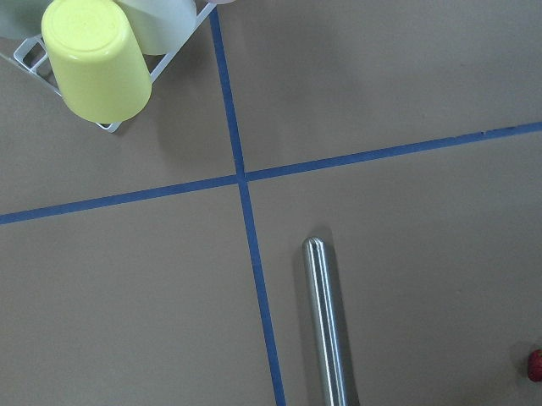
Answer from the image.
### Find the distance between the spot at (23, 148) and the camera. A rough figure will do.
It's 417 mm away.

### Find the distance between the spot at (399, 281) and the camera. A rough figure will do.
It's 414 mm away.

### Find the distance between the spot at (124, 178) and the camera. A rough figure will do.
It's 417 mm away.

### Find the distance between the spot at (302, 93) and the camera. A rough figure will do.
It's 424 mm away.

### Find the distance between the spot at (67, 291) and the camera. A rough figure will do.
It's 410 mm away.

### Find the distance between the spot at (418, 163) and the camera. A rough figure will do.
It's 422 mm away.

